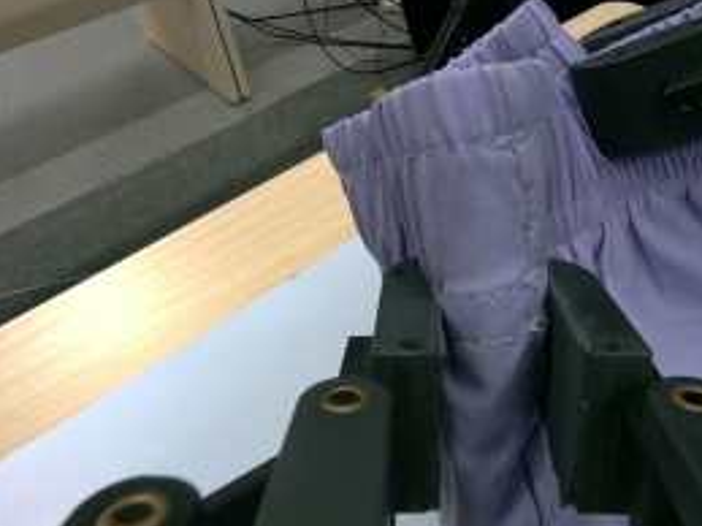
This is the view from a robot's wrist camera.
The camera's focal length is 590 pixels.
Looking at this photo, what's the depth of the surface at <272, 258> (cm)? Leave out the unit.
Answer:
34.2
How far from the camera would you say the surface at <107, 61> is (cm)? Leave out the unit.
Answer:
194.6
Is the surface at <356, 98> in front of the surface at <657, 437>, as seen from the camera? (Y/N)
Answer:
N.
